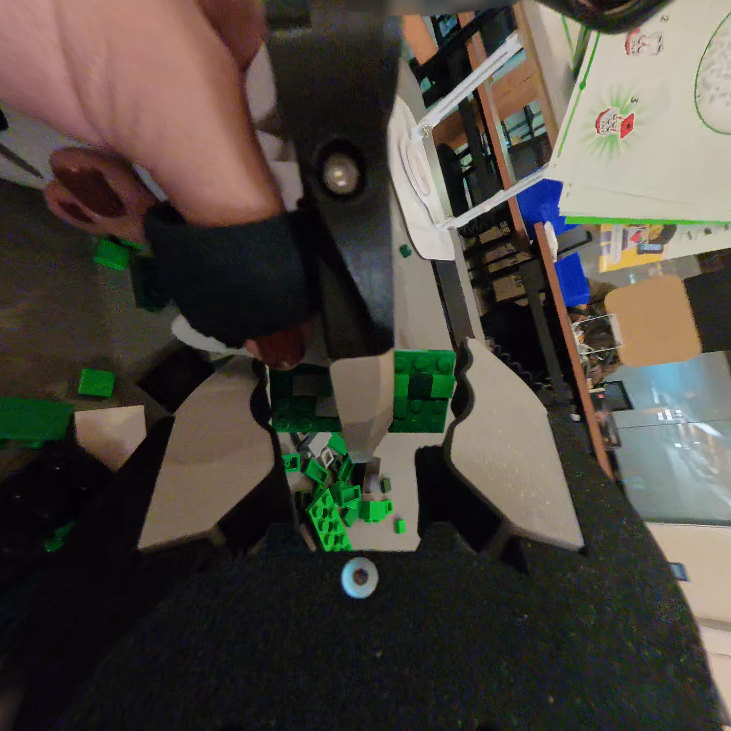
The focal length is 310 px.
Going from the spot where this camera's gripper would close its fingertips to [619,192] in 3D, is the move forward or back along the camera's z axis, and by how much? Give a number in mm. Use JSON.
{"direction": "forward", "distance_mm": 110}

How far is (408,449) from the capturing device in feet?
0.789

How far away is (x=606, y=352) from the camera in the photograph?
54.35 inches

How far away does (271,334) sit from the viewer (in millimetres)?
68

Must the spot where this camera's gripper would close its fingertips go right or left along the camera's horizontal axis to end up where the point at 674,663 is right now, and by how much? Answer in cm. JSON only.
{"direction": "right", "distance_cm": 4.5}

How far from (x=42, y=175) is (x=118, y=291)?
3.8 cm

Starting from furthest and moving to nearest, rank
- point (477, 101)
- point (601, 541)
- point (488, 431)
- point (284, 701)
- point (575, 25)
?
point (477, 101) > point (575, 25) > point (488, 431) > point (601, 541) > point (284, 701)

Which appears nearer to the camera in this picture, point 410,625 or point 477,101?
point 410,625

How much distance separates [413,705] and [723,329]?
1641mm

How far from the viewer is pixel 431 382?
0.105 m

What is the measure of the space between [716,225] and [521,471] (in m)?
0.354

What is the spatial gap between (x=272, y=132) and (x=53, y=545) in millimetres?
109

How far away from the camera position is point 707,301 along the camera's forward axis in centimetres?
110.5

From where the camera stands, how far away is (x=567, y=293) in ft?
4.852

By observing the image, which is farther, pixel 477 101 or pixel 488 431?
pixel 477 101

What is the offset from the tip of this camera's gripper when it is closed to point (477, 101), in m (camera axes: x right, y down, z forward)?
(0.638, -1.493, 1.603)

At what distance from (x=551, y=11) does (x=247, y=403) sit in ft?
1.410

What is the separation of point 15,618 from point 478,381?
13.1 cm

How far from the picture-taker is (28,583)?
72mm

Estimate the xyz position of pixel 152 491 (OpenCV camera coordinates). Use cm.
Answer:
(-4.7, 2.7, 6.7)

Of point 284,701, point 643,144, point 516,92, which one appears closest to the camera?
point 284,701

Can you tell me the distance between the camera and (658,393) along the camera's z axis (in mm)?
2895

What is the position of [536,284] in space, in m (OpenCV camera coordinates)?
(0.797, -0.376, 1.431)

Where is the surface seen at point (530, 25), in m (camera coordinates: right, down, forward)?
(0.157, -0.323, 0.291)

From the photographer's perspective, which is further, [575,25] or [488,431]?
[575,25]

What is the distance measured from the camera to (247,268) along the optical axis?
0.185 ft

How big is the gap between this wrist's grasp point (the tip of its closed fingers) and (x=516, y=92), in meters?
2.908
